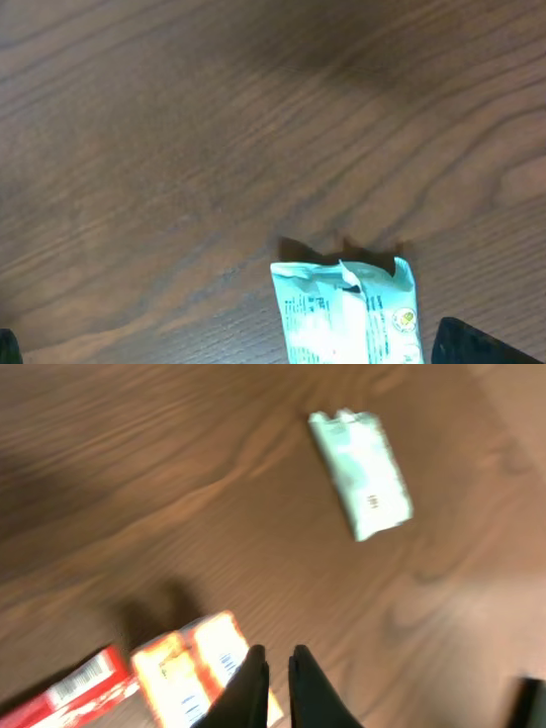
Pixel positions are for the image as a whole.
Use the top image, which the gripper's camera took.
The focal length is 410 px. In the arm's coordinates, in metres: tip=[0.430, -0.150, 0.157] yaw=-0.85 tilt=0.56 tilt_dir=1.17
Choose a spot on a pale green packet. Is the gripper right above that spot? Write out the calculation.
Pale green packet: pixel (354, 345)
Going straight down, the gripper lands at: (284, 288)
Offset right in the image ≈ 0.037 m
Offset up in the image ≈ -0.029 m
Image right, in the arm's axes = (cos(yaw), sin(yaw)) = (cos(-0.85), sin(-0.85)) = (0.660, -0.751)
Image up, in the arm's axes = (-sin(yaw), cos(yaw)) = (0.751, 0.660)
Move = offset right · image right + offset up · image up = 0.037 · (0.660, -0.751) + (-0.029) · (0.751, 0.660) = (0.003, -0.047) m
Goal = tip + move = (0.430, -0.150) + (0.003, -0.047) = (0.433, -0.197) m
Distance to move = √(0.003² + (-0.047)²) = 0.047 m
Lined up (within 0.02 m)? 0.047 ≥ 0.02, so no
